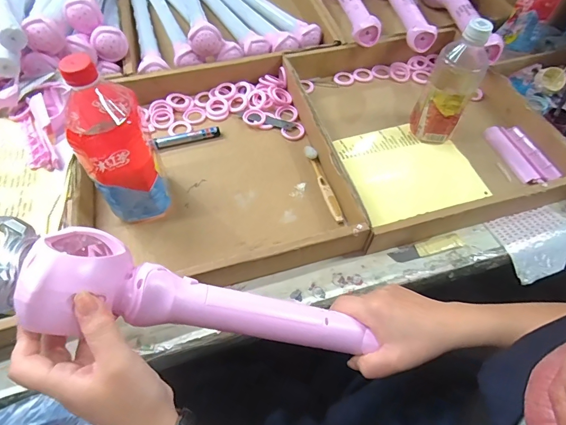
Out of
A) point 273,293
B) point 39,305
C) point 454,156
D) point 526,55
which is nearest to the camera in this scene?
point 39,305

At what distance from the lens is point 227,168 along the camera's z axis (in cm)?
56.4

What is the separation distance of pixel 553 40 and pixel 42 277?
897 mm

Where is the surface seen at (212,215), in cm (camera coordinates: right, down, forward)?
(-9.8, 0.4, 51.6)

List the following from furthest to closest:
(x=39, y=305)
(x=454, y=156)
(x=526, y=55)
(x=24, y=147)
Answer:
1. (x=526, y=55)
2. (x=454, y=156)
3. (x=24, y=147)
4. (x=39, y=305)

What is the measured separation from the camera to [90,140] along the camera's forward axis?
37.9cm

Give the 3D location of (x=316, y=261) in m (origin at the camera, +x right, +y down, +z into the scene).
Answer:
(0.044, 0.063, 0.479)

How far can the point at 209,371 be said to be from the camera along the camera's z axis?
49.5 cm

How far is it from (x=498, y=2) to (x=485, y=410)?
0.831 metres

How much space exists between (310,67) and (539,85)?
415mm

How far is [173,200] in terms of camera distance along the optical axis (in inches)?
20.98

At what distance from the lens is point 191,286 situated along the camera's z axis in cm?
33.2

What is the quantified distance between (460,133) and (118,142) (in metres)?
0.508

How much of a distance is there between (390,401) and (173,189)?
392mm

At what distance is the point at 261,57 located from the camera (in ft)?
2.072

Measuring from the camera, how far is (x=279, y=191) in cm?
54.3

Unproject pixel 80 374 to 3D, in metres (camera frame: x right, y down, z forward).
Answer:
(-0.142, 0.114, 0.266)

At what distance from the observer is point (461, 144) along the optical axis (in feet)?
1.923

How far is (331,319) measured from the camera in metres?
0.365

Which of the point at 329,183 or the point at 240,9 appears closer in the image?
the point at 329,183

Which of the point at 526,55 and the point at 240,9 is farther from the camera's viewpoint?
the point at 240,9

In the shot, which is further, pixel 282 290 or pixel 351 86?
pixel 351 86

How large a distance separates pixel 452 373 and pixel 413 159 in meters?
0.316
